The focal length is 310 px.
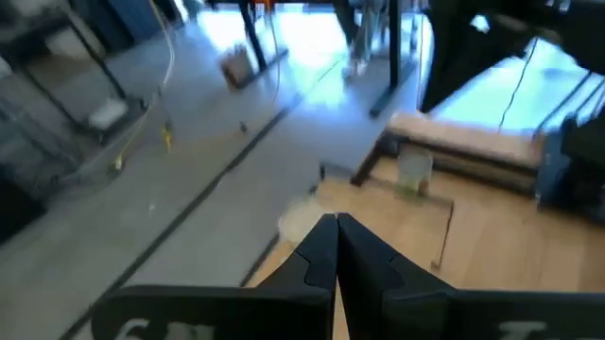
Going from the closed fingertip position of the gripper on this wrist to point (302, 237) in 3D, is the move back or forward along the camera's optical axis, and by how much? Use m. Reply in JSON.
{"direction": "forward", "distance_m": 0.243}

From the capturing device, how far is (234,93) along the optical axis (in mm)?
2873

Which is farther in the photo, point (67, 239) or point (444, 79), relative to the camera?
point (67, 239)

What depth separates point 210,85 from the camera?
3.074 metres

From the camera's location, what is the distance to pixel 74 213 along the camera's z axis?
2.143m

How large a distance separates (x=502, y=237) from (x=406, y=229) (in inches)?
9.34

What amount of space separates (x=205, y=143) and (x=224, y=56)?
3.320ft

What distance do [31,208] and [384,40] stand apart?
3.043 metres

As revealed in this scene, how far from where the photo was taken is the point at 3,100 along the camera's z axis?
2271mm

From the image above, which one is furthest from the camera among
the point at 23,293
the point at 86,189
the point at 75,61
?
the point at 75,61

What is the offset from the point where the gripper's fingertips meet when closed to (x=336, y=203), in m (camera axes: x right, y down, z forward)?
(0.038, 0.028, 0.365)

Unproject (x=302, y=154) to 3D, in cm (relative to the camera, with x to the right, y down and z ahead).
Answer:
(-1.5, -12.7, 208.2)

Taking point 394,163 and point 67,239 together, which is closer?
point 394,163

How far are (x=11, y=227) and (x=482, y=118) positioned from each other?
325.8 centimetres

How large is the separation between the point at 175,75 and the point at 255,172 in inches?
81.74

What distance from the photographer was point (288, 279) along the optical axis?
0.200 ft

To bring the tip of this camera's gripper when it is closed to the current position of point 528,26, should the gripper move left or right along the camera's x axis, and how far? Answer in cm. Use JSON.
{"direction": "right", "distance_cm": 13.4}

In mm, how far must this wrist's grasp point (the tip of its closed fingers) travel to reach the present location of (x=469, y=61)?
191

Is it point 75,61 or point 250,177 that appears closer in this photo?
point 250,177

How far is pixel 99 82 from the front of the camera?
3453 millimetres

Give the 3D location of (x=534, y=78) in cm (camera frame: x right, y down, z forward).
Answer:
(157.1, -64.7, 207.2)

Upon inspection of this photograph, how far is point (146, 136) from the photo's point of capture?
2643 mm

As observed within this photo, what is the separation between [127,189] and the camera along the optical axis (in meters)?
2.208

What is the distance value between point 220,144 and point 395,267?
238.3cm

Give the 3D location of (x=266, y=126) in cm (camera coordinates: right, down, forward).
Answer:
(-30.5, -36.8, 239.4)

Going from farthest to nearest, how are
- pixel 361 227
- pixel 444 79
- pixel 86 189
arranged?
pixel 86 189 > pixel 444 79 > pixel 361 227

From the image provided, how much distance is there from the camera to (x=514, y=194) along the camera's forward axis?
1.915 ft
